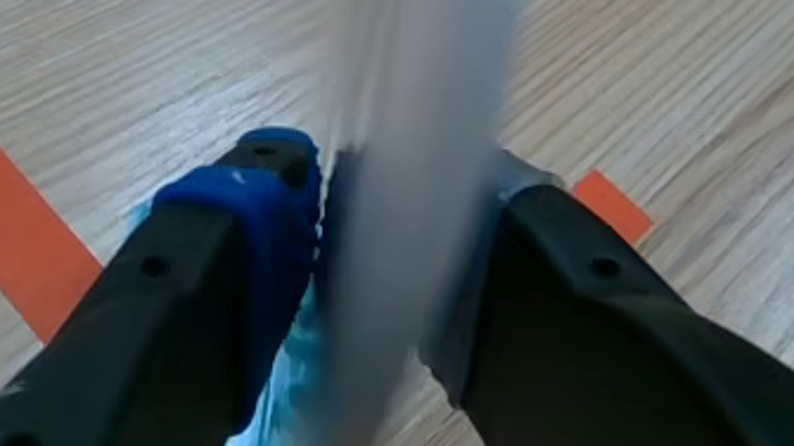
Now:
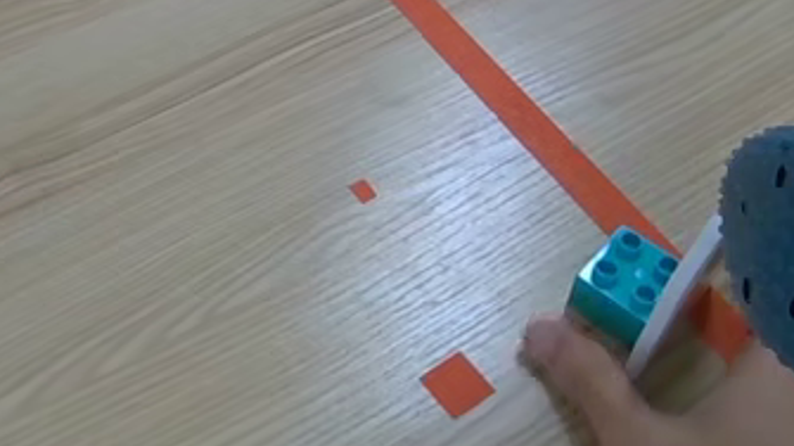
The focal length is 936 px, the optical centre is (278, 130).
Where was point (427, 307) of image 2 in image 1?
out of view
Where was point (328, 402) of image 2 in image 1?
out of view
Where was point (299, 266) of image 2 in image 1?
out of view
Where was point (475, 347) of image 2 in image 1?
out of view
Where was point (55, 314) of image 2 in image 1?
out of view
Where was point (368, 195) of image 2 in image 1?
out of view
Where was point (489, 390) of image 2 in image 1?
out of view
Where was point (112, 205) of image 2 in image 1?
out of view
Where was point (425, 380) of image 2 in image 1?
out of view
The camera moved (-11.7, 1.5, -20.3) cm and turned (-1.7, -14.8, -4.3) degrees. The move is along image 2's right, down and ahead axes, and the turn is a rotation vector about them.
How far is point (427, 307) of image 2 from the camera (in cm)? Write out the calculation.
Same point in image 1: out of view, so can't triangulate
Estimated depth: about 36.0 cm
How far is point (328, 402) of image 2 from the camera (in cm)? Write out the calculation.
Same point in image 1: out of view, so can't triangulate
Estimated depth: about 33.8 cm
